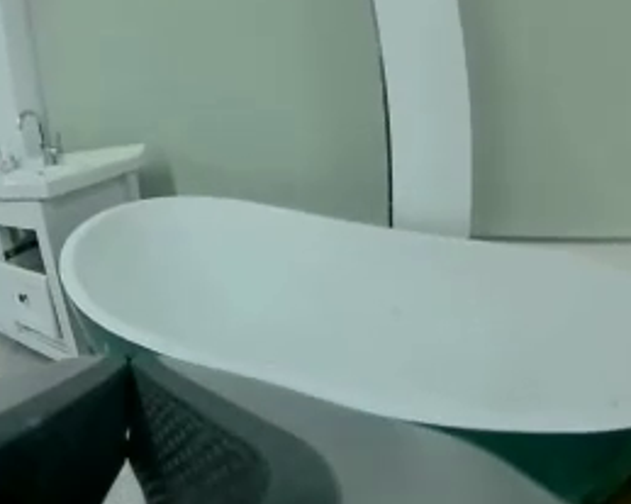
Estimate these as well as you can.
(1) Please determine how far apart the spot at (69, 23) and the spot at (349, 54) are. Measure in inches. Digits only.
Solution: 47.2
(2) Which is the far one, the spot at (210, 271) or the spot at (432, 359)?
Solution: spot at (210, 271)
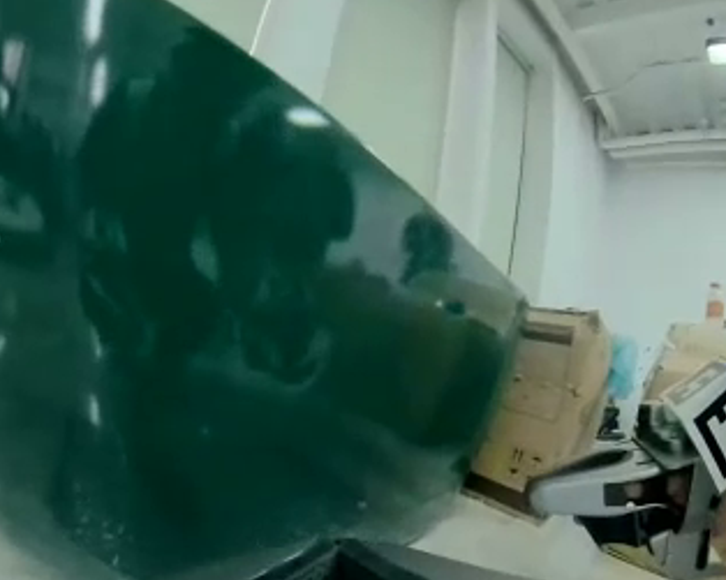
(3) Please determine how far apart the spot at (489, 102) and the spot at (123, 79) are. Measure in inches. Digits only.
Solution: 73.2
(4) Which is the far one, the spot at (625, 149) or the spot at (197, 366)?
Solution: spot at (625, 149)
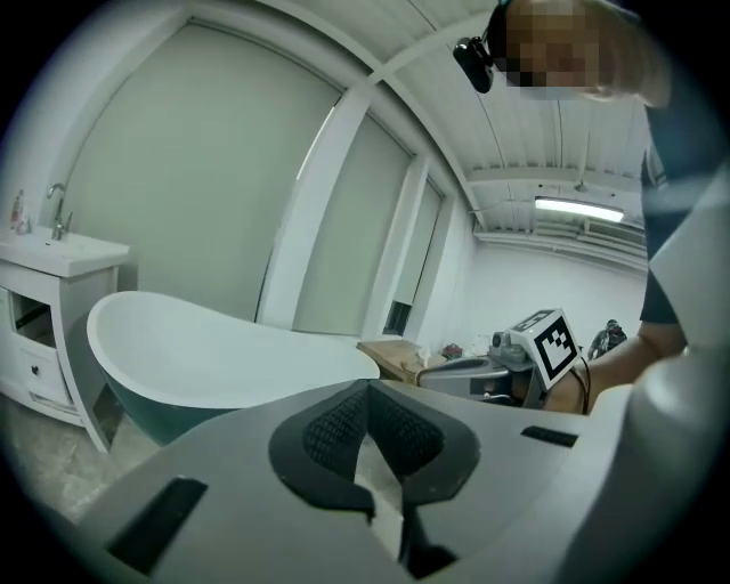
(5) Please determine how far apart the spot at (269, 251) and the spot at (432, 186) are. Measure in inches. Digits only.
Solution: 86.9
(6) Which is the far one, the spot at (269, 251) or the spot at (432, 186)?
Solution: spot at (432, 186)
